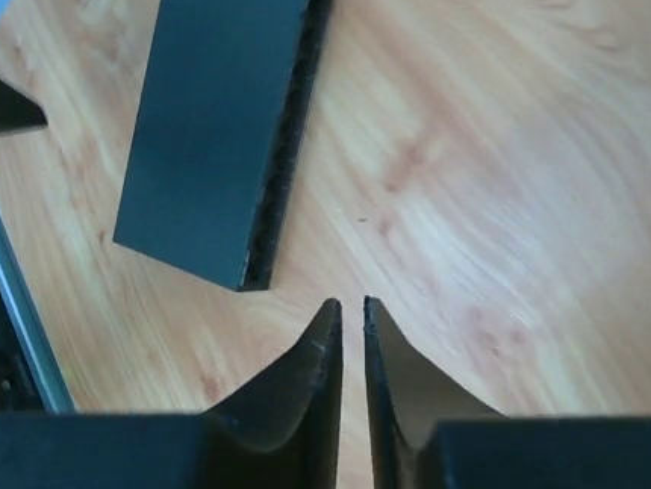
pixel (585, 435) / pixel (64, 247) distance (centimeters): 43
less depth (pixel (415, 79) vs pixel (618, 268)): pixel (618, 268)
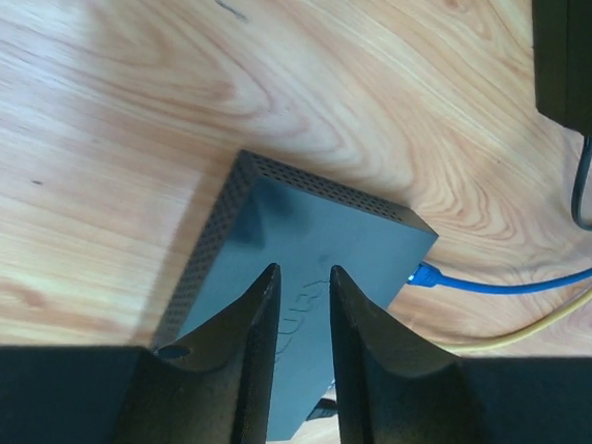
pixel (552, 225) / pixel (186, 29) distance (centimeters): 25
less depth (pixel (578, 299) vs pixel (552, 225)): pixel (552, 225)
